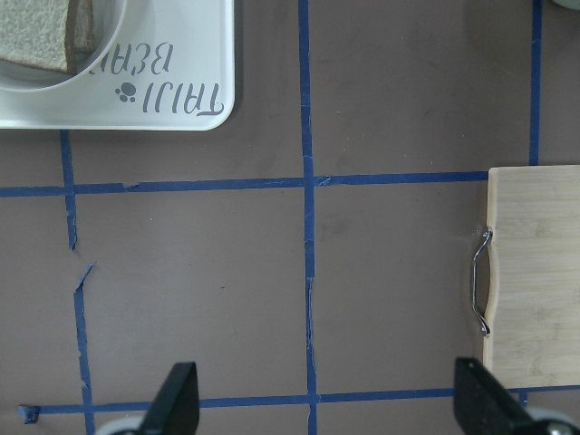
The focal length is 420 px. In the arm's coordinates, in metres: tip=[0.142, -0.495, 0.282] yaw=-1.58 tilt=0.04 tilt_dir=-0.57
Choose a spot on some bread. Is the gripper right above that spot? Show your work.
Bread: at (37, 27)
Going straight down, the gripper lands at: (298, 258)
Error right in the picture ~ -0.234 m
Error up in the picture ~ 0.224 m
Picture right, in the arm's axes = (cos(yaw), sin(yaw)) = (cos(-1.58), sin(-1.58)) = (-0.009, -1.000)
Picture up, in the arm's axes = (-sin(yaw), cos(yaw)) = (1.000, -0.009)
Move = error right * picture right + error up * picture up = -0.234 * (-0.009, -1.000) + 0.224 * (1.000, -0.009) = (0.226, 0.232) m
New position = tip + move = (0.142, -0.495) + (0.226, 0.232) = (0.368, -0.263) m
Distance to move = sqrt(0.226**2 + 0.232**2) = 0.324 m
Lined up (within 0.02 m)? 0.324 >= 0.02, so no
